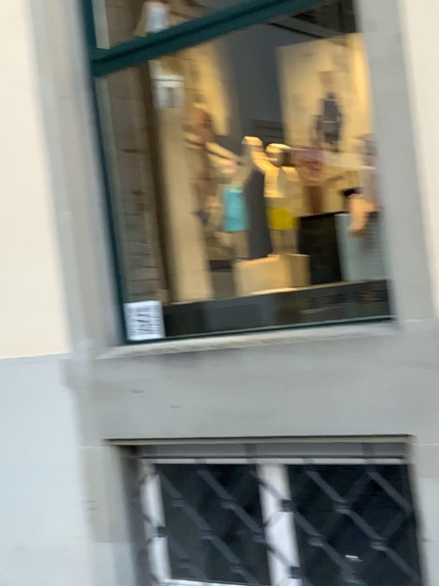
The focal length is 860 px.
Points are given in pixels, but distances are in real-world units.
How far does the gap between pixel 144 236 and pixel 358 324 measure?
1286 millimetres

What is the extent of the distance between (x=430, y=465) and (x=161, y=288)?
1932mm

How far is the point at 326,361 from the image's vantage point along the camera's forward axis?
334 centimetres

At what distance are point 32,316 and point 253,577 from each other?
1.64 metres

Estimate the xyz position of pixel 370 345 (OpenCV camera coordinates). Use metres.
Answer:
(0.57, 0.19, 3.22)

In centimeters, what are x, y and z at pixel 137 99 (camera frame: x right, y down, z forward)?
(-44, -103, 457)

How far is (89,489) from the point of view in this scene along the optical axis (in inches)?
161

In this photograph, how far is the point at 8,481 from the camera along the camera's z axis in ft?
14.6

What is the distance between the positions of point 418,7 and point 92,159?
1.67m

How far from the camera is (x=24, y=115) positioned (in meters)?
4.24

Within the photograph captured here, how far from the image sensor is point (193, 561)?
399 centimetres

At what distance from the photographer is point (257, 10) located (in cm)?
363

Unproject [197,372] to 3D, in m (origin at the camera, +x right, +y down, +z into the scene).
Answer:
(-0.09, 0.34, 3.70)

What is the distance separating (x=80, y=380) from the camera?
4077 millimetres

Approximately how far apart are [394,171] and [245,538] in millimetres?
1764

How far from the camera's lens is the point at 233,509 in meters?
4.05

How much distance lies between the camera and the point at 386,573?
3334mm
